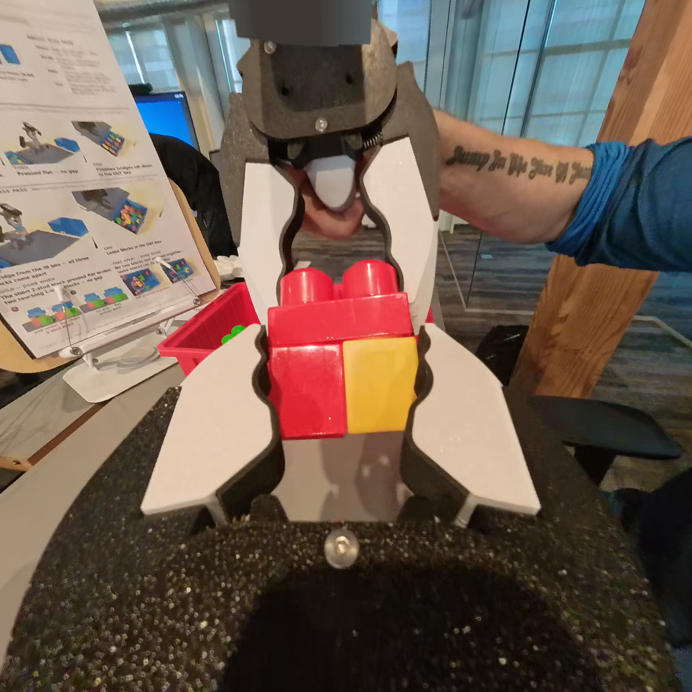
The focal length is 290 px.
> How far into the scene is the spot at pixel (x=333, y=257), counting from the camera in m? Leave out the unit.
3.81
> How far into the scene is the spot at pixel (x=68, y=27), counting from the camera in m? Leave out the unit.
0.40
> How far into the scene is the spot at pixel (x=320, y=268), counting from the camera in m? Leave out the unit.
3.46
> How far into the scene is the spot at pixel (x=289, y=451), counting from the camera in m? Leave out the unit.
0.39
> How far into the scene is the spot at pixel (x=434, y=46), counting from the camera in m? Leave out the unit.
3.74
